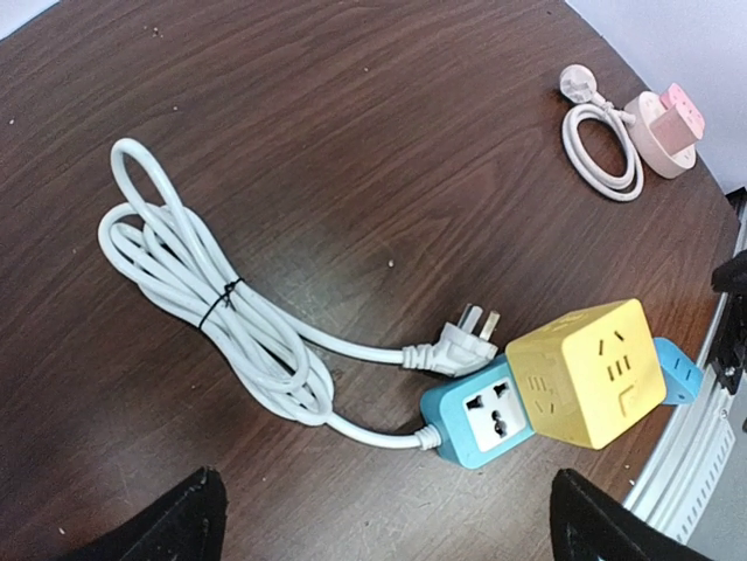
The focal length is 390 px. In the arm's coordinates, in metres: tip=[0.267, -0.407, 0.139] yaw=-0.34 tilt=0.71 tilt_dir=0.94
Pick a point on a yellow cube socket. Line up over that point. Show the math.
Yellow cube socket: pixel (587, 371)
Where the gripper would land: (332, 438)
Offset right in the picture ≈ 0.106 m
Offset up in the picture ≈ 0.034 m
Picture right, in the arm's axes = (cos(yaw), sin(yaw)) = (cos(-0.34), sin(-0.34)) = (0.943, -0.333)
Picture up, in the arm's axes = (-sin(yaw), cos(yaw)) = (0.333, 0.943)
Move = offset right × picture right + offset up × picture up = 0.106 × (0.943, -0.333) + 0.034 × (0.333, 0.943) = (0.111, -0.003) m
New position = tip + move = (0.267, -0.407) + (0.111, -0.003) = (0.378, -0.410) m
Distance to move = √(0.111² + (-0.003)²) = 0.111 m
Lined up before moving (within 0.02 m)? 0.111 ≥ 0.02, so no
